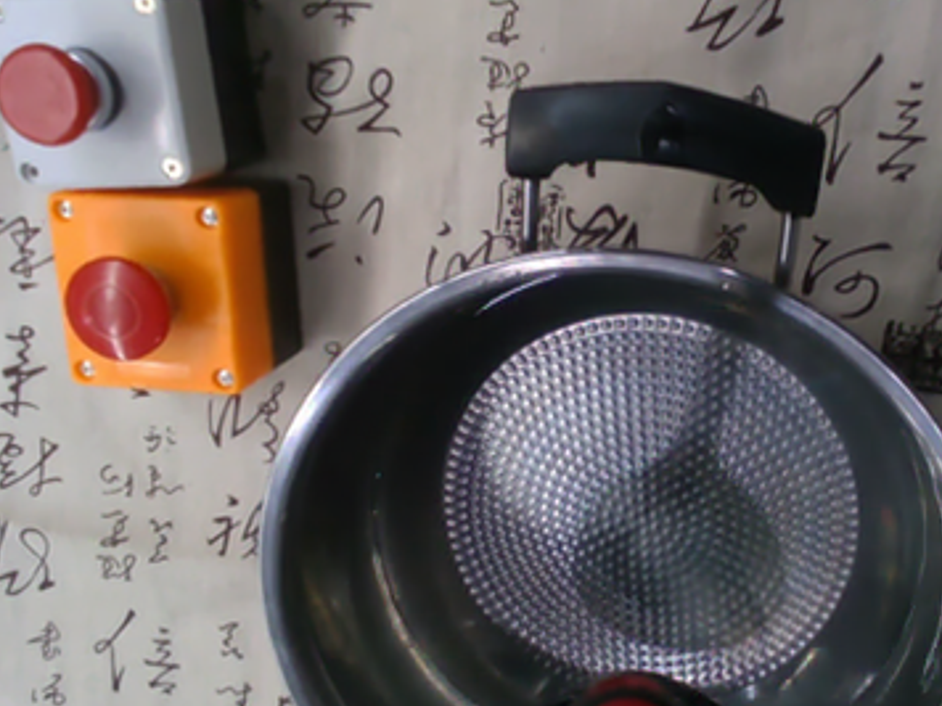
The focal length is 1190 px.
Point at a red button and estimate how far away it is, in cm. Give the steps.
Position in the image: (117, 297)
Endpoints: (78, 270), (157, 348)
Apparent size = √((157 − 78)² + (348 − 270)²) = 111 px
Actual size ≈ 4.0 cm
Depth = focal length × actual size ÷ apparent size = 1190 × 4.0 ÷ 111 = 42.9 cm
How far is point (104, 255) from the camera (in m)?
0.469
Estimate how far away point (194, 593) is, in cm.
58.9
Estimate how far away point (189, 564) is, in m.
0.584
